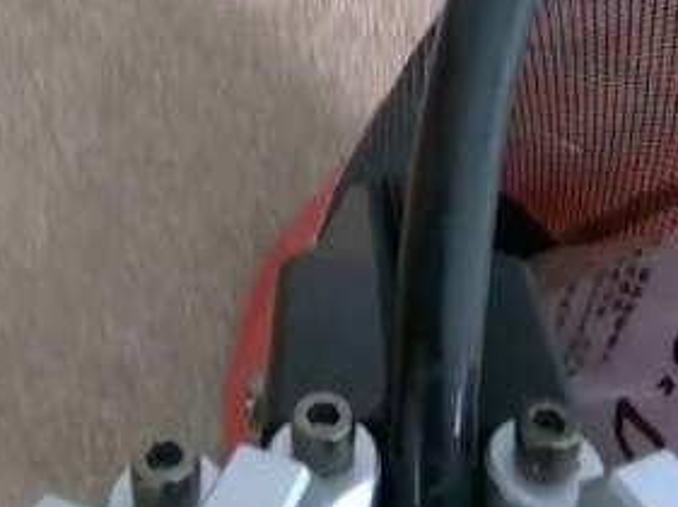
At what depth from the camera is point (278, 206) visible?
1.202 ft

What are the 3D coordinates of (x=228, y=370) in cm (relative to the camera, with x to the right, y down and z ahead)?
(-5.0, 3.9, 35.1)

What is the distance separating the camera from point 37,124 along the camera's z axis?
1.070ft

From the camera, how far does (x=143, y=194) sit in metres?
0.341

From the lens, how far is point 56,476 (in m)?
0.319

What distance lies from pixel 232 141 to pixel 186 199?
0.030 m

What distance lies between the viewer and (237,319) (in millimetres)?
354

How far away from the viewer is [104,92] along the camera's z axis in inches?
13.33

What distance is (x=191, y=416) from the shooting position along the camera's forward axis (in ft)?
1.126

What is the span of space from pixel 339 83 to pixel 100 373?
0.152m

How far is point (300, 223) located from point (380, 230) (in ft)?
0.790

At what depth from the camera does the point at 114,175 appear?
0.337 meters

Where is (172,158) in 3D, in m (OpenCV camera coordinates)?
(-0.075, -0.032, 0.348)

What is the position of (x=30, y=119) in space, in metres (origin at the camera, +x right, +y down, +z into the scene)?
(-0.130, -0.042, 0.325)

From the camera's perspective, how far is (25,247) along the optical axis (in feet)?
1.052
